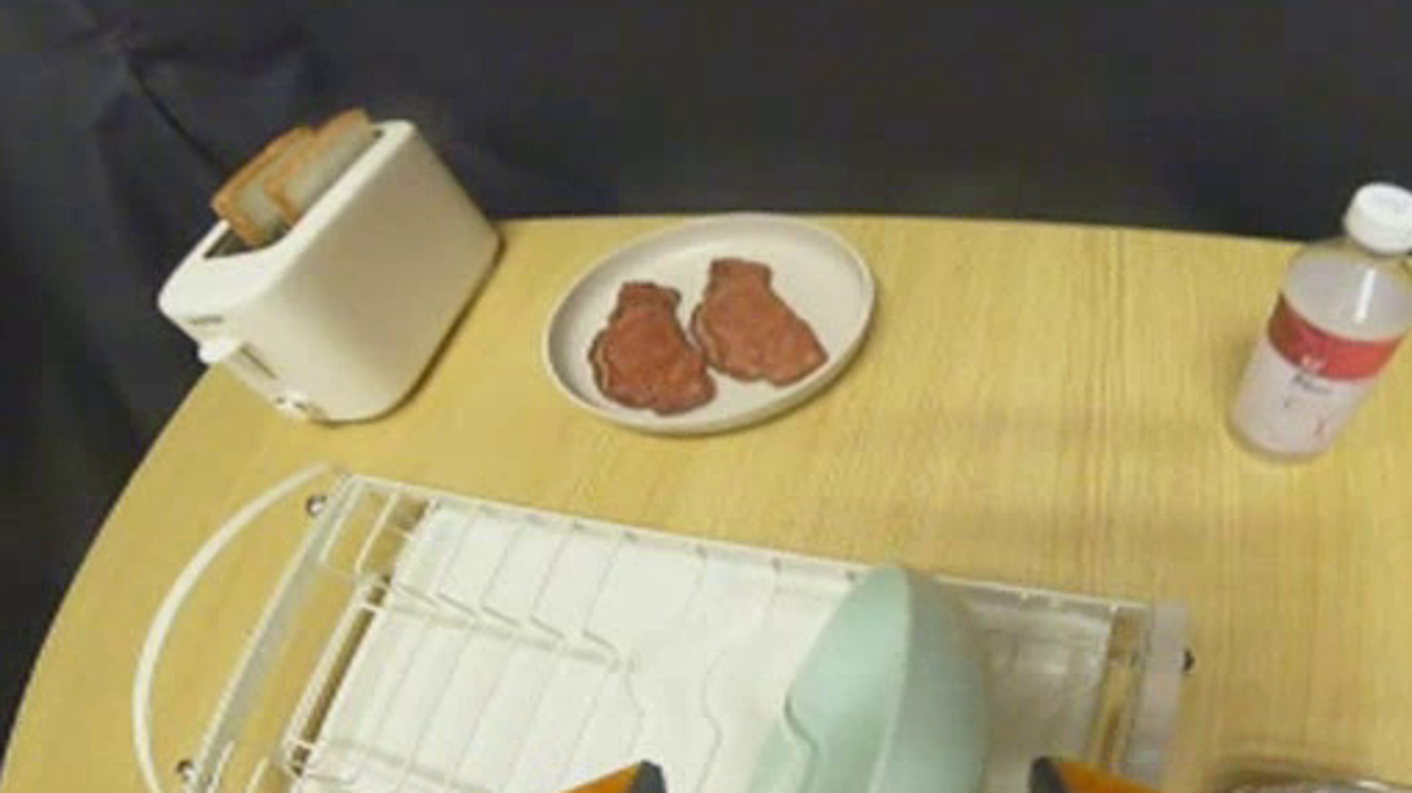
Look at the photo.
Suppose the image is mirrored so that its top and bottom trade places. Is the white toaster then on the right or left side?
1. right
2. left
2.
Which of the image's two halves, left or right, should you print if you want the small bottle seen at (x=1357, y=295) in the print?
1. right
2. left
1.
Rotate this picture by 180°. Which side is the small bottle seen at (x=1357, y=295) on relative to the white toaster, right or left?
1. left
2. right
1.
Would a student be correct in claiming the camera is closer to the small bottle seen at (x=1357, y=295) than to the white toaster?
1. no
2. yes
2.
